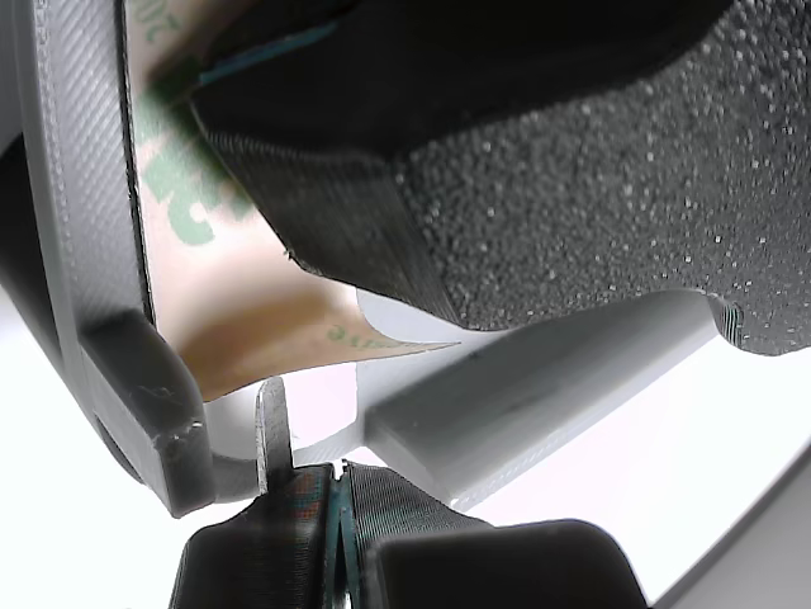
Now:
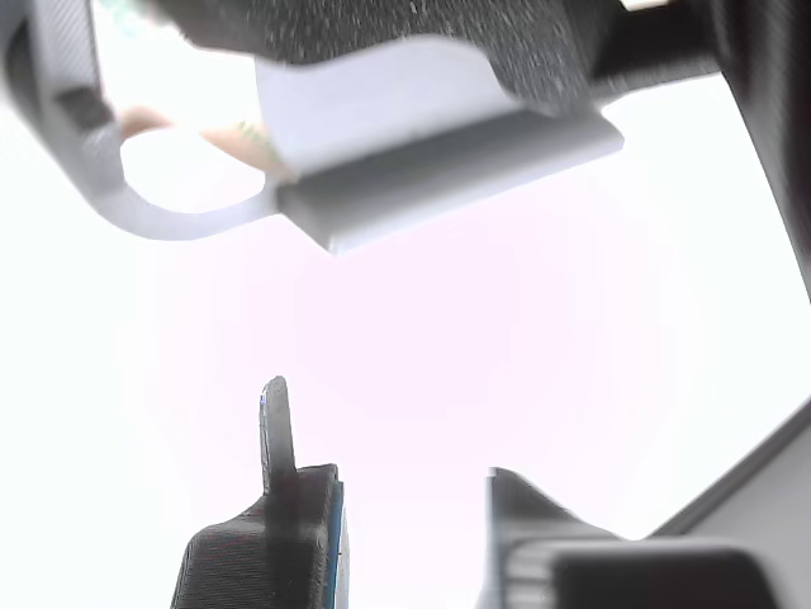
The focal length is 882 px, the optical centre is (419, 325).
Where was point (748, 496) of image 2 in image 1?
[721, 573]
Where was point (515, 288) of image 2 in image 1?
hidden
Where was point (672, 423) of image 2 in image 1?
[665, 525]
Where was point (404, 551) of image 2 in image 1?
out of view
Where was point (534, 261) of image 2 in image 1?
hidden
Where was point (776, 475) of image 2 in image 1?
[748, 549]
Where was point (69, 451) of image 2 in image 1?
out of view
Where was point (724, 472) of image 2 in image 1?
[702, 556]
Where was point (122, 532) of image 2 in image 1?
out of view
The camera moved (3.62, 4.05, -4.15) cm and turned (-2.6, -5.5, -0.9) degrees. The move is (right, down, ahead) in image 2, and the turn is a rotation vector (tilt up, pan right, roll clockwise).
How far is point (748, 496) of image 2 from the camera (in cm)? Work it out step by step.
In image 1: (721, 573)
Lens distortion: too large to triangulate
Estimated depth ~ 75.7 cm
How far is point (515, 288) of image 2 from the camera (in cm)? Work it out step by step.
In image 1: hidden, so can't triangulate
Estimated depth ~ 35.2 cm
